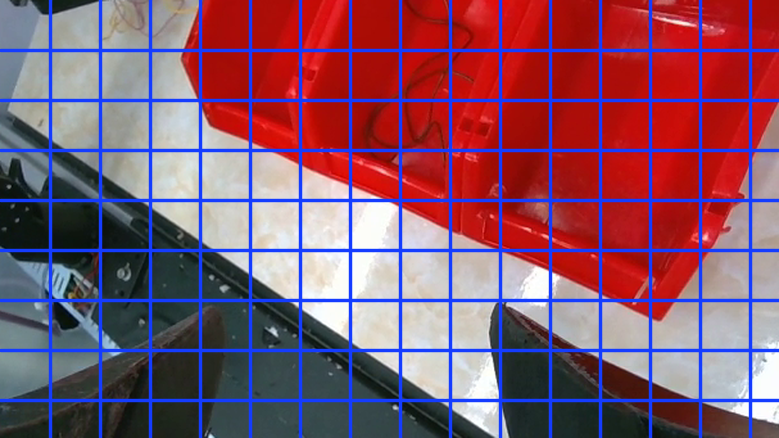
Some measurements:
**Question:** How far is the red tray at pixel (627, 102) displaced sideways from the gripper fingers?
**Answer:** right by 0.160 metres

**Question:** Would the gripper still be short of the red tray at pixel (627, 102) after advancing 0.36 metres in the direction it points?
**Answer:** no

